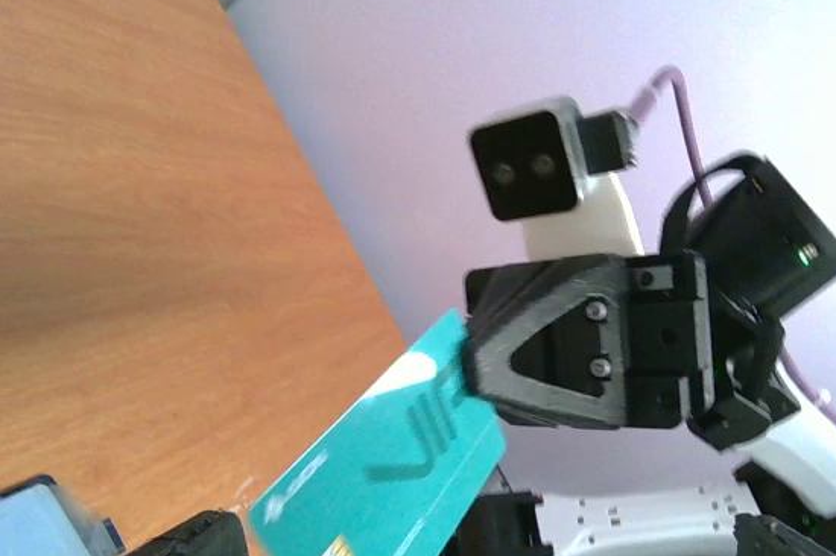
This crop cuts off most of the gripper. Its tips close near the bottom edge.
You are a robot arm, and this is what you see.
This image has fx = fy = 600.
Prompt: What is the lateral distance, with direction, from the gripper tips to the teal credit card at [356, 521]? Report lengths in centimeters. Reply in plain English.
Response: Lining my fingers up with the teal credit card at [356, 521] takes a sideways move of 3.1 centimeters to the left.

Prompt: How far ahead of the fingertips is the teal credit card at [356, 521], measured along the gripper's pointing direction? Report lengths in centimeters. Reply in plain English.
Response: In the gripper's forward direction, the gap from the tips to the teal credit card at [356, 521] measures 3.6 centimeters.

